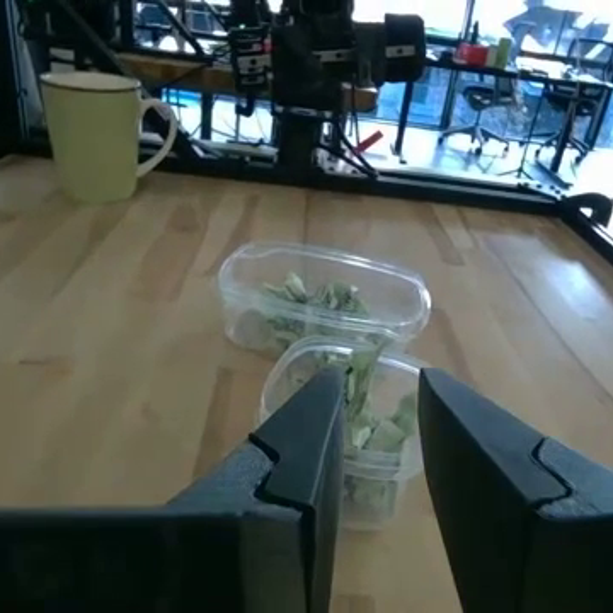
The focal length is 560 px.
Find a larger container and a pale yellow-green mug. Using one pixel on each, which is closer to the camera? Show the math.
Larger container: at (269, 320), depth ≈ 36.4 cm
Pale yellow-green mug: at (96, 108), depth ≈ 53.0 cm
Depths: 36.4 < 53.0
Closer to the camera: larger container
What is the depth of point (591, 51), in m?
4.127
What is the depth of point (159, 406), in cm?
32.2
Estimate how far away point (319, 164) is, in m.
0.744
